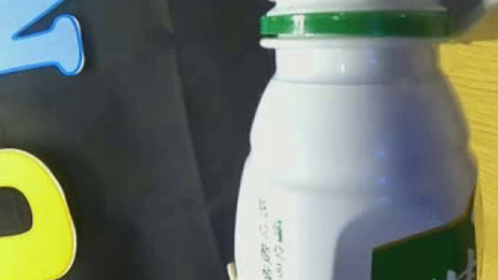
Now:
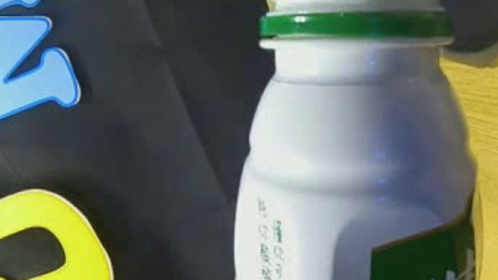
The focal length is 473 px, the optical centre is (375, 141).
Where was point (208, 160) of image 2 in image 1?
[195, 153]
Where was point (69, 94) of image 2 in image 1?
[72, 63]
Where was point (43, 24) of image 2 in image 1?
out of view
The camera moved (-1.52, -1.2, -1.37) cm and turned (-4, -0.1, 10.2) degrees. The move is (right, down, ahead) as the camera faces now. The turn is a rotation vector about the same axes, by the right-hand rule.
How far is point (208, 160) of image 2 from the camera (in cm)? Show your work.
Match in image 1: (195, 153)
Lens distortion: too large to triangulate
Depth by eye ≈ 78.4 cm
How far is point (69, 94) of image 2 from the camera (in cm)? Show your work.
Match in image 1: (72, 63)
Lens distortion: too large to triangulate
Depth by eye ≈ 66.8 cm
